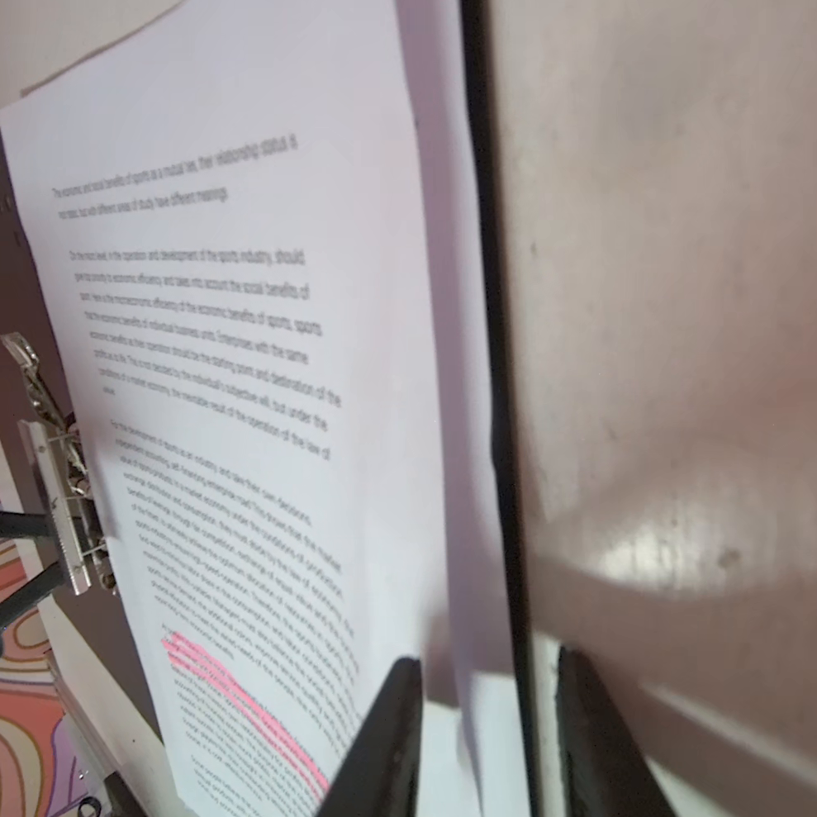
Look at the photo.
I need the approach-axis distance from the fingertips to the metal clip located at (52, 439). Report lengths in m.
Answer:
Close to 0.129 m.
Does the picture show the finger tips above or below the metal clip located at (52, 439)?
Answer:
The finger tips appear below the metal clip located at (52, 439) in the picture.
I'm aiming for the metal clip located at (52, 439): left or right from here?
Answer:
From what I can see, left.
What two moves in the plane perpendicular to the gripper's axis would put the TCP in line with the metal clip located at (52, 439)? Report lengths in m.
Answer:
Move 0.173 m left and 0.037 m down.
